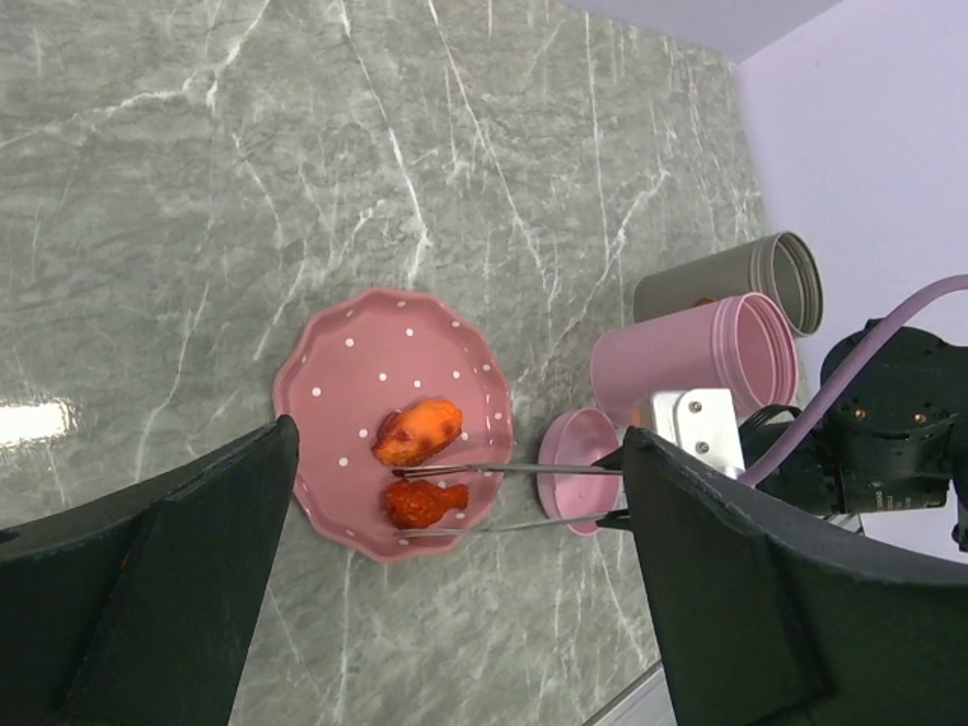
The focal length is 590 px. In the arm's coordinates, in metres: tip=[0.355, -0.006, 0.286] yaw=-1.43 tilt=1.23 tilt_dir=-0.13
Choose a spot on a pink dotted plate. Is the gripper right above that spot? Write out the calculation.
Pink dotted plate: at (381, 351)
Spot straight below the gripper: (209, 482)
Gap right in the image ≈ 0.106 m
Gap up in the image ≈ 0.101 m
Image right, in the arm's axes = (cos(yaw), sin(yaw)) = (cos(-1.43), sin(-1.43)) = (0.140, -0.990)
Image up, in the arm's axes = (-sin(yaw), cos(yaw)) = (0.990, 0.140)
Move = gap right × image right + gap up × image up = 0.106 × (0.140, -0.990) + 0.101 × (0.990, 0.140) = (0.115, -0.091) m
Goal = tip + move = (0.355, -0.006) + (0.115, -0.091) = (0.470, -0.097) m
Length of the move = √(0.115² + (-0.091)²) = 0.147 m
Lined up (within 0.02 m)? 0.147 ≥ 0.02, so no
